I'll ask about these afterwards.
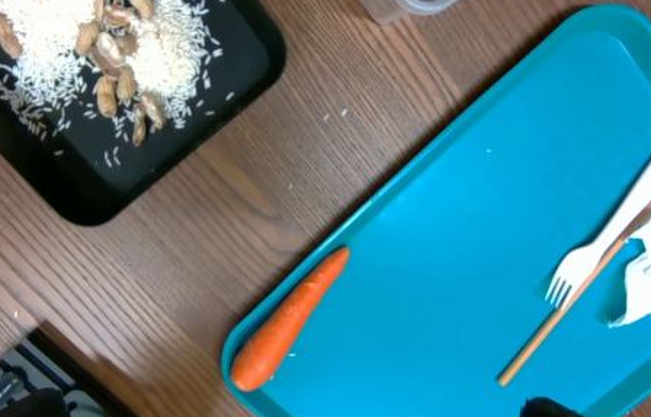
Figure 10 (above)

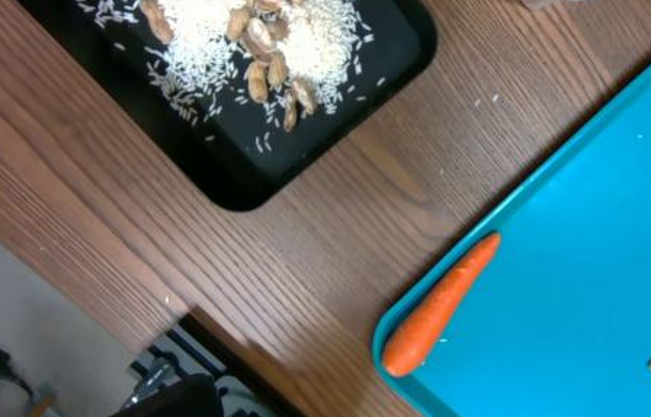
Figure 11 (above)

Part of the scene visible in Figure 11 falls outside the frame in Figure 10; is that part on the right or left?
left

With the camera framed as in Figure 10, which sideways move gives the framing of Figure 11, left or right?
left

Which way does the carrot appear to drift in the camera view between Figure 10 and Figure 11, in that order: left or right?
right

